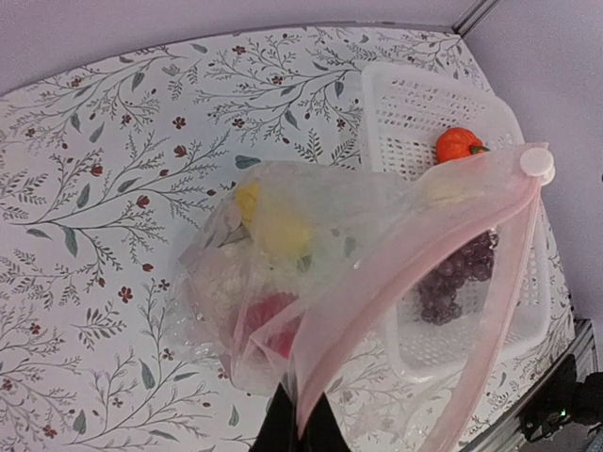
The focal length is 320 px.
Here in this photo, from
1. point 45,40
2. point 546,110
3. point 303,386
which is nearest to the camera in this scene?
point 303,386

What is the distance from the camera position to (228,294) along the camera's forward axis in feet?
1.02

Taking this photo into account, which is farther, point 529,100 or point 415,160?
point 529,100

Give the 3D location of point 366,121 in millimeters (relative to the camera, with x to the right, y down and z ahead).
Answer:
(69, -101, 308)

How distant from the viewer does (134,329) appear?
0.987ft

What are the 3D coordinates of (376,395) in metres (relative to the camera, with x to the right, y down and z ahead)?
(0.095, 0.211, 0.346)

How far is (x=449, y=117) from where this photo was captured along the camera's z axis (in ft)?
1.35

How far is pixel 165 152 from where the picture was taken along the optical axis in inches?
13.90

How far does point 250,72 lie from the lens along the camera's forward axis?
407mm

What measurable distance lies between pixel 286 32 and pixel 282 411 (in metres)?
0.51

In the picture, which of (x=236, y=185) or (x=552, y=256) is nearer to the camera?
(x=236, y=185)

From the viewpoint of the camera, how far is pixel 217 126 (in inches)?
14.82

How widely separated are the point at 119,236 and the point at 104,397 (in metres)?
0.18

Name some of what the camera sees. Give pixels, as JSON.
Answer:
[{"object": "white slider", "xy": [538, 162]}, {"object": "pinkish zipper", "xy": [419, 250]}]

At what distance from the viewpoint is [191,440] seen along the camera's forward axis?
0.29 meters

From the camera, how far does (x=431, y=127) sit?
43.2 cm

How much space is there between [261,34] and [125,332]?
17.43 inches

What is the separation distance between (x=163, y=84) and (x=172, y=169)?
0.411 ft
